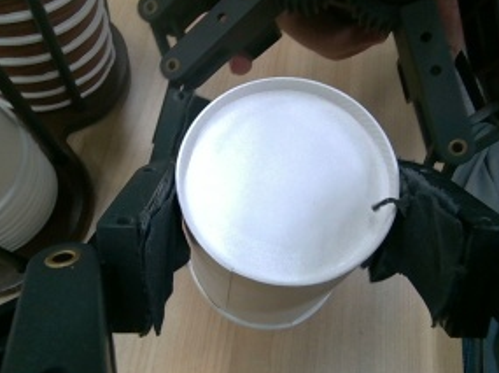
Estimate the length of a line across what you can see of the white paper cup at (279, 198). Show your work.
Physical size: about 4.8 cm
Opposite edges: (198, 119), (353, 269)
Size in the image = sqrt((353 - 198)^2 + (269 - 119)^2) = 216 px
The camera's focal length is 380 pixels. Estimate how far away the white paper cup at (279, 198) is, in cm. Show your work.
Depth = focal length * physical size / size in the image = 380 * 4.8 / 216 = 8.4 cm
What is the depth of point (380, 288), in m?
0.235
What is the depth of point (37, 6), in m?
0.168
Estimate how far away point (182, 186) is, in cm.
8.5
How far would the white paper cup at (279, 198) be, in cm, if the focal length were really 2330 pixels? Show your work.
Depth = focal length * physical size / size in the image = 2330 * 4.8 / 216 = 51.8 cm
